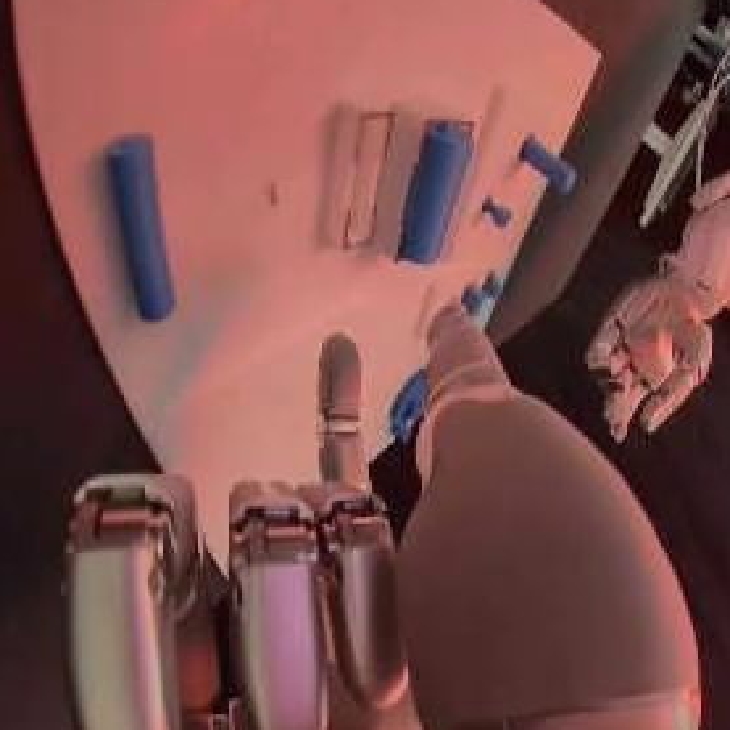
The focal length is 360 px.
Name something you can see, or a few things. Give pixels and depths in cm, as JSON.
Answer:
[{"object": "rod", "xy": [138, 222], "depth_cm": 9.7}]

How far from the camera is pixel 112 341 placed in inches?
4.77

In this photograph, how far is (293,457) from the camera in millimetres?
267

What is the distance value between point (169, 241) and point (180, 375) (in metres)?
0.055

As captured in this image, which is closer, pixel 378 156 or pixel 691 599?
pixel 378 156

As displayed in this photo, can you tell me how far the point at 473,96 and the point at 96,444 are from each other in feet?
0.791

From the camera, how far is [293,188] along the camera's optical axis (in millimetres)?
148

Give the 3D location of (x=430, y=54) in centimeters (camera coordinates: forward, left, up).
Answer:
(14.9, -2.7, 12.2)

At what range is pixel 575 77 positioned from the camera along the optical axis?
0.779ft

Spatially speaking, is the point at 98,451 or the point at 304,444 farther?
the point at 304,444

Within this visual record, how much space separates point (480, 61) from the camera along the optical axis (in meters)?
0.170

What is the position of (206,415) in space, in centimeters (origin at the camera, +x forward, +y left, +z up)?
(18.1, 8.6, -1.9)

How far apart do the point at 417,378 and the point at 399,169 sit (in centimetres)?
21.5

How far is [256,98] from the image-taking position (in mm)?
115

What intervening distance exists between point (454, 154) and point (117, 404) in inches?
6.92

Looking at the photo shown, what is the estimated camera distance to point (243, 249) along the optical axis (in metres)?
0.147

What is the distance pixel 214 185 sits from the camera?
12.3 cm

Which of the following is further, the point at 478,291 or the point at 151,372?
the point at 478,291
